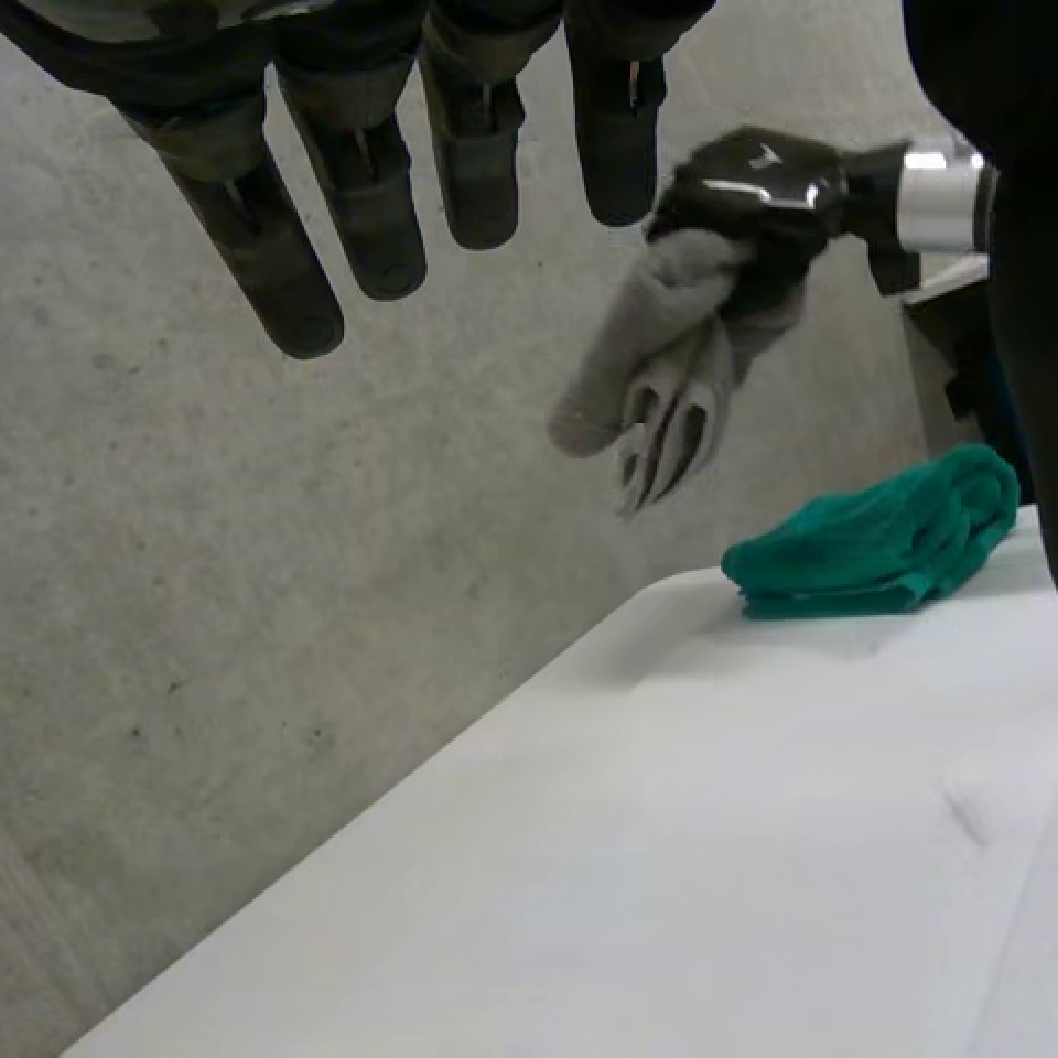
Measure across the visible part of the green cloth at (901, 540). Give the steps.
Actual span ≈ 23.9 cm
Edges: (744, 599), (1018, 497)
Span in pixels = √((1018 - 744)² + (599 - 497)²) = 292 px
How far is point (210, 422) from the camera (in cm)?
68.0
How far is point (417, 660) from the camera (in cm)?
78.2
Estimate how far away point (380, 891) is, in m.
0.564
